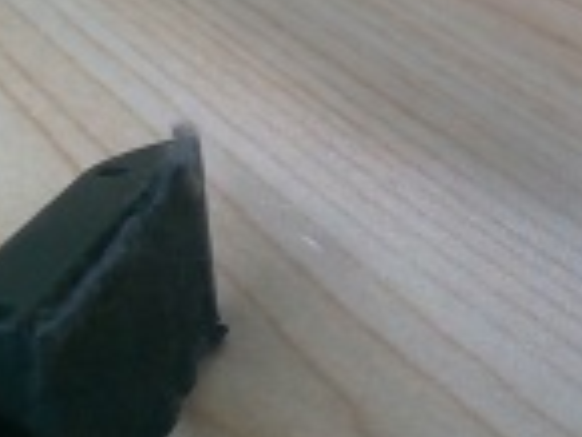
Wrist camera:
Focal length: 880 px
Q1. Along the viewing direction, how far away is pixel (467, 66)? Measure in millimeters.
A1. The z-distance from the camera to pixel (467, 66) is 117 millimeters.

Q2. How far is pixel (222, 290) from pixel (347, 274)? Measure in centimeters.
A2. The distance from pixel (222, 290) to pixel (347, 274) is 1.5 centimeters.

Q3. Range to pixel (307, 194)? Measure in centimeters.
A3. Pixel (307, 194) appears at a camera distance of 11.3 centimeters.

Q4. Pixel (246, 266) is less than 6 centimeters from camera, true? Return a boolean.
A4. false

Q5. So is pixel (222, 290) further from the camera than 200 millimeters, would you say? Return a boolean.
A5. false

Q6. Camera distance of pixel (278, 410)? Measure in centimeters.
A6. Pixel (278, 410) sits 10.4 centimeters from the camera.

